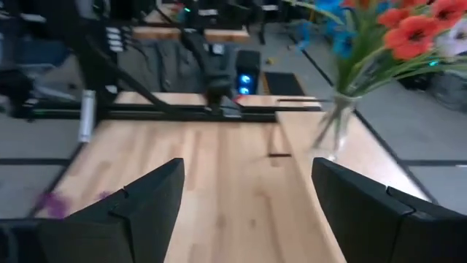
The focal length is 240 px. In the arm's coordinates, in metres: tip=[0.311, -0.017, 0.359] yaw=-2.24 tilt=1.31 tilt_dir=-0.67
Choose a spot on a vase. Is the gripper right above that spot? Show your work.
Vase: at (330, 135)
Spot straight below the gripper: below the image
Offset right in the image ≈ 0.169 m
Offset up in the image ≈ 0.268 m
Image right, in the arm's axes = (cos(yaw), sin(yaw)) = (cos(-2.24), sin(-2.24)) = (-0.620, -0.784)
Image up, in the arm's axes = (-sin(yaw), cos(yaw)) = (0.784, -0.620)
Move = offset right × image right + offset up × image up = 0.169 × (-0.620, -0.784) + 0.268 × (0.784, -0.620) = (0.105, -0.299) m
Goal = tip + move = (0.311, -0.017) + (0.105, -0.299) = (0.416, -0.316) m
Distance to move = √(0.105² + (-0.299)²) = 0.317 m
Lined up (within 0.02 m)? 0.317 ≥ 0.02, so no
